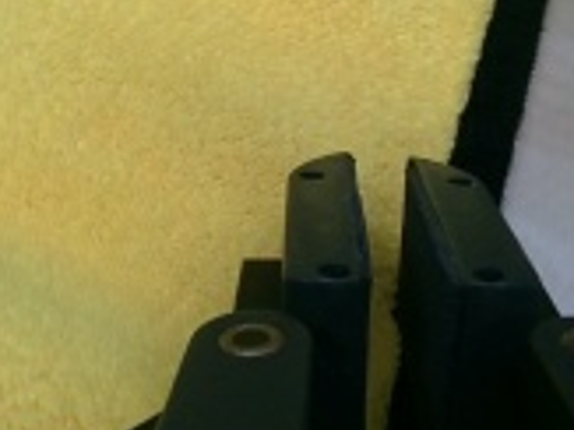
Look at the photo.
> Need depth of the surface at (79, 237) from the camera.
0.102 meters.
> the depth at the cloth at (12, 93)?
0.117 meters.
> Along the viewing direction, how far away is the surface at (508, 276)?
0.074 meters.
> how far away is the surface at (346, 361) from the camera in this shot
0.077 meters.
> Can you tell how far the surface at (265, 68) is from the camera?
0.117 meters.
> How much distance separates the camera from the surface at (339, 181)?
0.095 meters.
